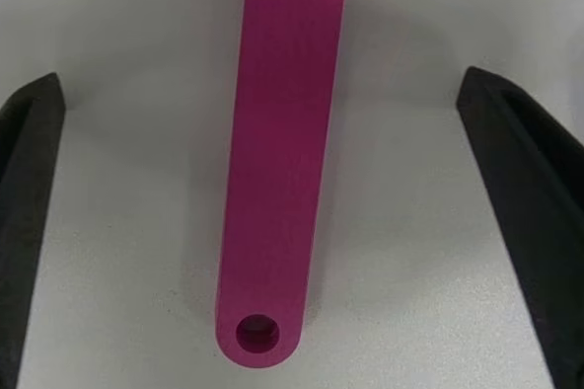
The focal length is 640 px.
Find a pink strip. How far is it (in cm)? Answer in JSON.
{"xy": [281, 163], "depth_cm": 12.0}
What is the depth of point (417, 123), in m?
0.127
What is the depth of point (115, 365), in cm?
14.3
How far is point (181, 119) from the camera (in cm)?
12.9
